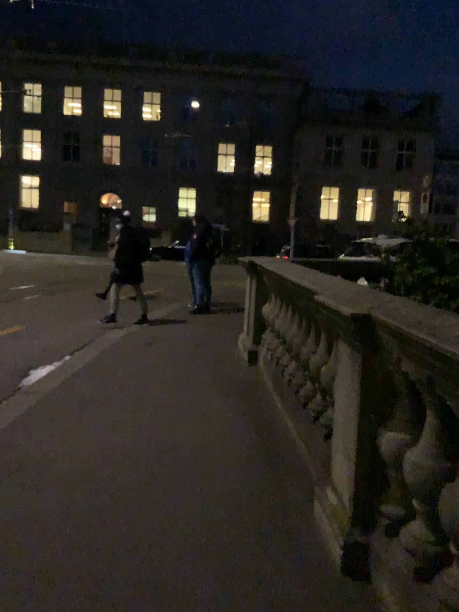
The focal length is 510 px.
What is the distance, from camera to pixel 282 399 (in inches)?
154

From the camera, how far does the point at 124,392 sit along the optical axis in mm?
4184

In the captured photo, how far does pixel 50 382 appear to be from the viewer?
4.45 metres

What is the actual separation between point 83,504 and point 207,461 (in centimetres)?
76

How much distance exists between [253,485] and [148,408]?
133cm

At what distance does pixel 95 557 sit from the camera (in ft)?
6.84

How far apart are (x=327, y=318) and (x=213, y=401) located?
1.78 meters

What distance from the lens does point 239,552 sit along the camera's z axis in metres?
2.14

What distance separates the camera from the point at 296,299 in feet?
12.0

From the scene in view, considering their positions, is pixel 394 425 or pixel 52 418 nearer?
pixel 394 425

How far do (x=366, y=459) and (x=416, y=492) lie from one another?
14.0 inches

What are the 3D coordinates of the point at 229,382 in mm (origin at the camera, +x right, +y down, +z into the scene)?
(8, 738, 4551)

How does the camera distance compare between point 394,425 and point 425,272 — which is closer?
point 394,425

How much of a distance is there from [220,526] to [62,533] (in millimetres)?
692

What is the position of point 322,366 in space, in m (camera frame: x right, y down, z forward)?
(0.58, 0.41, 3.13)

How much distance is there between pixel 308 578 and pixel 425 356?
1.02 metres

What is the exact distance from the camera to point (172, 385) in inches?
174

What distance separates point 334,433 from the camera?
7.16 ft

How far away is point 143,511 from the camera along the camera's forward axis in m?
2.42

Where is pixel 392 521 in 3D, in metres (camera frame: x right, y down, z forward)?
(0.61, 0.83, 1.92)
